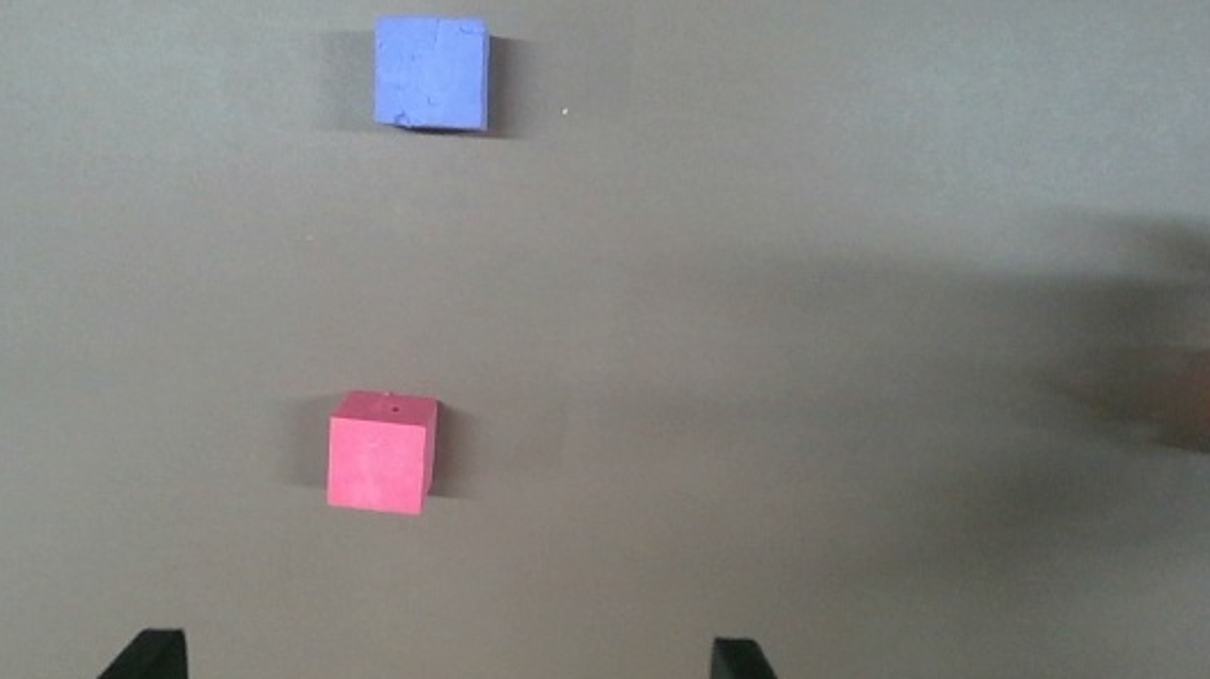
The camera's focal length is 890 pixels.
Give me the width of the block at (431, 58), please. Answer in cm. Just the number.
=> 6
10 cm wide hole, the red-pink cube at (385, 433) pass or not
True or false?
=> true
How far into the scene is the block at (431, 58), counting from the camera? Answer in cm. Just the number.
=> 50
